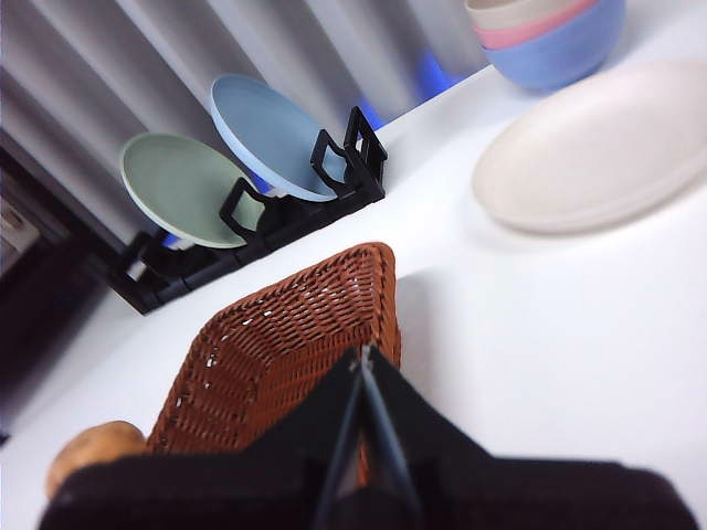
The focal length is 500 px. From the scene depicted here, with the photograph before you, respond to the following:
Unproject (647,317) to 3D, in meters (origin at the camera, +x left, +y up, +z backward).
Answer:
(-0.169, -0.032, -0.296)

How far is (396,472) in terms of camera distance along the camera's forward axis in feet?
0.27

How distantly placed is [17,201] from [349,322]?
2.640ft

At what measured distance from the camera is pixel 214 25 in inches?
29.98

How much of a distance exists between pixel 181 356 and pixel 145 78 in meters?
0.49

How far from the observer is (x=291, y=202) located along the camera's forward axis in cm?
71.7

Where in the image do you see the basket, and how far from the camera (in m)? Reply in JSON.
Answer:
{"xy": [289, 351], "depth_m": 0.443}

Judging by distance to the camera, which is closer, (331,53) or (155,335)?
(155,335)

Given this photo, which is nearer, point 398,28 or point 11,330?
point 398,28

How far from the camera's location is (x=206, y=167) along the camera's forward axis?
2.443 ft

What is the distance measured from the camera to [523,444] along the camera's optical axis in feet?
0.92

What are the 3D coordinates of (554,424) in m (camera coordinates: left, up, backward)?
(-0.107, -0.090, -0.279)

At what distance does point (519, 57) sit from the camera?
20.39 inches

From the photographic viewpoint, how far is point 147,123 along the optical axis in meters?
0.84

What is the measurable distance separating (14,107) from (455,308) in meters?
0.86

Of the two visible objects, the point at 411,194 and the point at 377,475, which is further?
the point at 411,194

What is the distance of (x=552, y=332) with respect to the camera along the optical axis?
32.5 cm

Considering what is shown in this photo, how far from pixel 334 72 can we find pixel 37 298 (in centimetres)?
64.7
